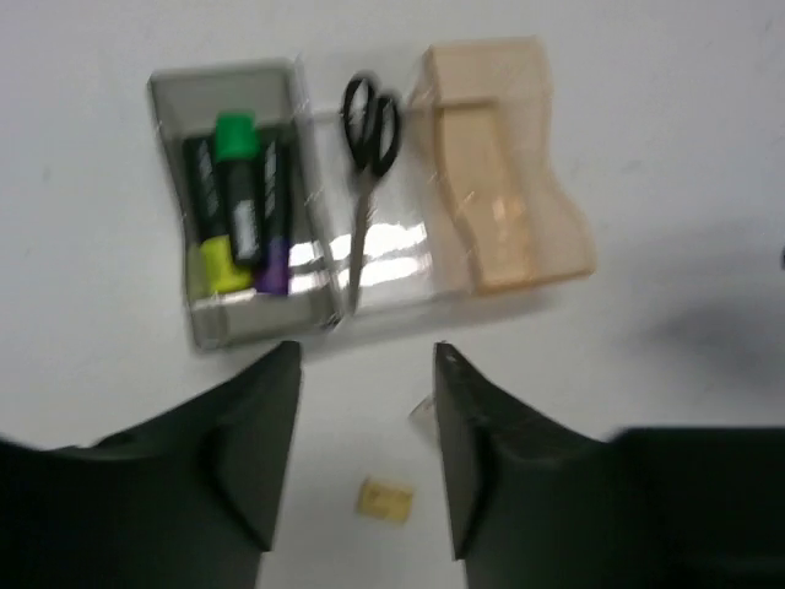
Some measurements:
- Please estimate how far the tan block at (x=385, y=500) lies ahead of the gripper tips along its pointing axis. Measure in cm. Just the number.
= 1.5
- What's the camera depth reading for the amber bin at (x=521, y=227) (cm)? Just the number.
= 36.8
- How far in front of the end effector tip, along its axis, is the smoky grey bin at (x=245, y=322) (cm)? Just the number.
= 11.0
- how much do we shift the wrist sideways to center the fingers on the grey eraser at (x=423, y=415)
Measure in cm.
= right 3.2
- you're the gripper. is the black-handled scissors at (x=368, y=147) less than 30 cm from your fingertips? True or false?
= true
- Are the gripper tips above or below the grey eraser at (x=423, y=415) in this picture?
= above
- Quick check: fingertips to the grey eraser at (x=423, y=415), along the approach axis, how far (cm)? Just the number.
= 6.4
